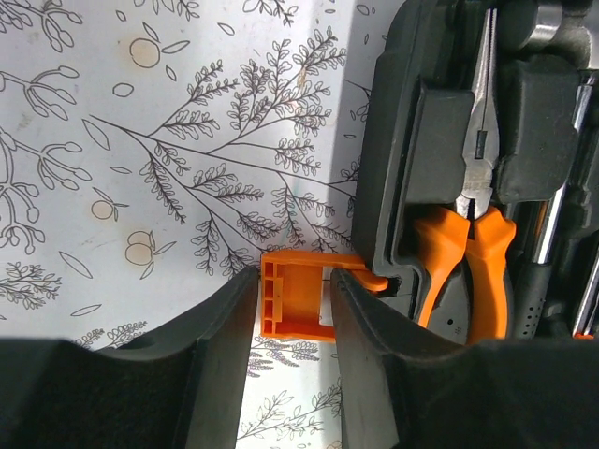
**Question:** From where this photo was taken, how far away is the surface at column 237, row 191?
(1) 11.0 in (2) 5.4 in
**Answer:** 2

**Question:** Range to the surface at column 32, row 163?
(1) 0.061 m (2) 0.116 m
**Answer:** 2

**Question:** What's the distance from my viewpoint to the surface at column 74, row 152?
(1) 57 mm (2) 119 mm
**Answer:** 2

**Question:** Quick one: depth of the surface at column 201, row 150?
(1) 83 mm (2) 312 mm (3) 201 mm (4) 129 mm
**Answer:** 4

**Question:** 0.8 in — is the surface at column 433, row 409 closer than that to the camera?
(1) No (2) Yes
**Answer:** 1

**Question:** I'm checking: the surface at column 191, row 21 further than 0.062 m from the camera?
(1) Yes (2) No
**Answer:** 1

